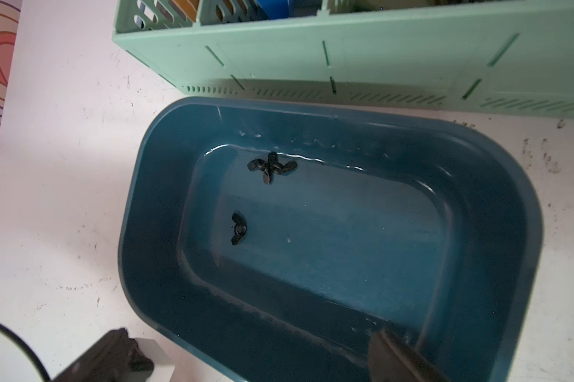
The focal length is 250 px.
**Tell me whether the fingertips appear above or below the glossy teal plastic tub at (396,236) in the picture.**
below

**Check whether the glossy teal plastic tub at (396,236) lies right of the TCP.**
yes

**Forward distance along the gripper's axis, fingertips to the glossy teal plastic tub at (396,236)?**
9.2 cm

